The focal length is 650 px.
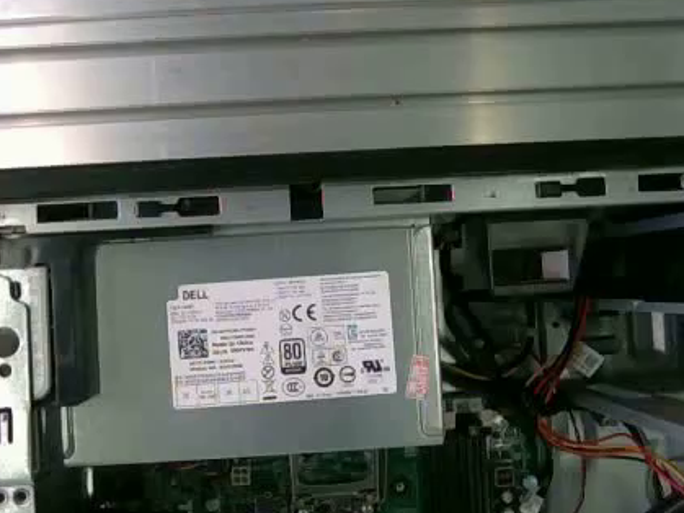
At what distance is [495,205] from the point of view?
22.4 centimetres

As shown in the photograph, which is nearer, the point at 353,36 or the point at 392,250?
the point at 392,250

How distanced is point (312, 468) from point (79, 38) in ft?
0.933

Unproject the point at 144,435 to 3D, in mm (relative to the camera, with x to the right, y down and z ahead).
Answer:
(-67, 61, 213)

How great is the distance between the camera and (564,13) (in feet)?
1.354

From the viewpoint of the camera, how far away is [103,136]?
37.0 cm

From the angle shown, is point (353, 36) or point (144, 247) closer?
point (144, 247)

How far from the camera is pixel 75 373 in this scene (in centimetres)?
20.5

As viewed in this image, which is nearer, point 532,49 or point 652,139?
point 652,139

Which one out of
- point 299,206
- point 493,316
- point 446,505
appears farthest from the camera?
point 493,316

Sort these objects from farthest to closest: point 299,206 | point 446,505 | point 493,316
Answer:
1. point 493,316
2. point 446,505
3. point 299,206

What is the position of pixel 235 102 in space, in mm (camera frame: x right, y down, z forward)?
(-63, -92, 382)

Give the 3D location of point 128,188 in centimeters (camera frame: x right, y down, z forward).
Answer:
(-7.0, -2.2, 20.6)

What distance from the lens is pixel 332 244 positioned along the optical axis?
22.5 cm

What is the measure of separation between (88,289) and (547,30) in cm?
32.6

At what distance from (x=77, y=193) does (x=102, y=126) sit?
0.604 ft

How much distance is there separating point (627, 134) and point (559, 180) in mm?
218

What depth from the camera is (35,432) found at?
19.9cm

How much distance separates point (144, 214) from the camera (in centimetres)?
20.8

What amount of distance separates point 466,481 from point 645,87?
0.859 feet

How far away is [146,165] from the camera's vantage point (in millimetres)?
208

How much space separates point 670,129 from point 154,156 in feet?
1.031

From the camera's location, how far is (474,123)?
40.2cm
